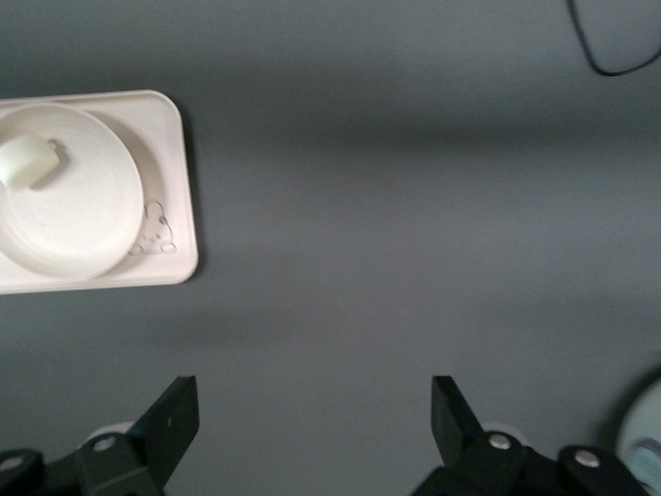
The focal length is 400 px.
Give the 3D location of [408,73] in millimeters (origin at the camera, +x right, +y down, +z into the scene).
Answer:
(84, -196, 444)

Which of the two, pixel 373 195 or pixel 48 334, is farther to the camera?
pixel 48 334

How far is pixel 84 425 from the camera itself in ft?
1.727

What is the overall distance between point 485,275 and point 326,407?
0.262 m

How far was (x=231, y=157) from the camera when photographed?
0.463 meters

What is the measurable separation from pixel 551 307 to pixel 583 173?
164mm

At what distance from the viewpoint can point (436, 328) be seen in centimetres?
49.6

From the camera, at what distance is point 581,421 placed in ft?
1.697

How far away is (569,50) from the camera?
1.436 feet

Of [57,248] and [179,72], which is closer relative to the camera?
[179,72]

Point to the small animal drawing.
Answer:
(158,230)

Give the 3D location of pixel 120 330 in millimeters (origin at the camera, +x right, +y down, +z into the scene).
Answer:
(-269, 102, 502)

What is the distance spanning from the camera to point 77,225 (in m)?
0.477

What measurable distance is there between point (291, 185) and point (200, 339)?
225 mm

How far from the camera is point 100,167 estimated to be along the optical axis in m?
0.464

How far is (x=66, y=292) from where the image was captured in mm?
495

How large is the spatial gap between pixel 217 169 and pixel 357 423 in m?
0.365
